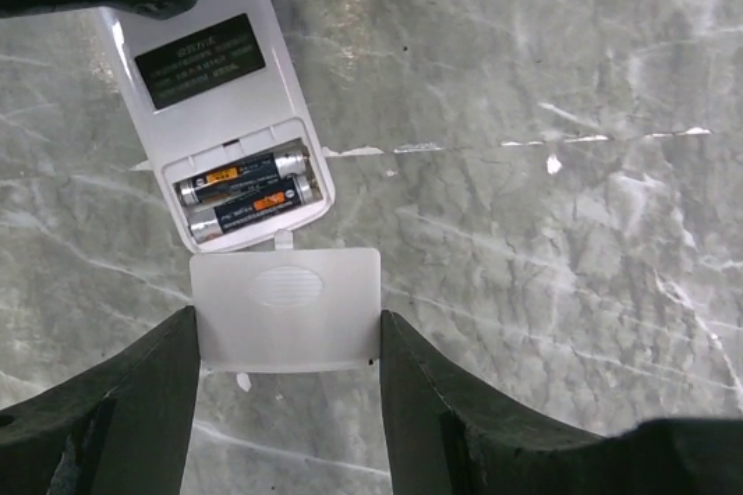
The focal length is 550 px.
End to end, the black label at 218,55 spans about four centimetres.
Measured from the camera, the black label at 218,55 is seventeen centimetres away.
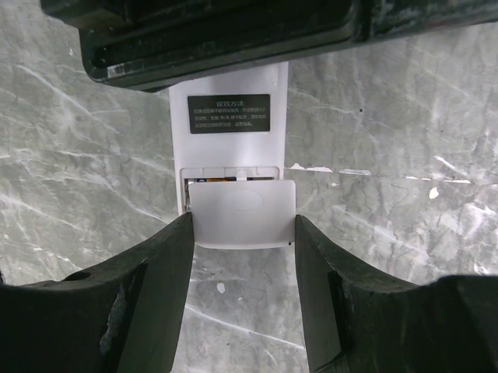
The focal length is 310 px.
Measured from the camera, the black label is fourteen centimetres away.
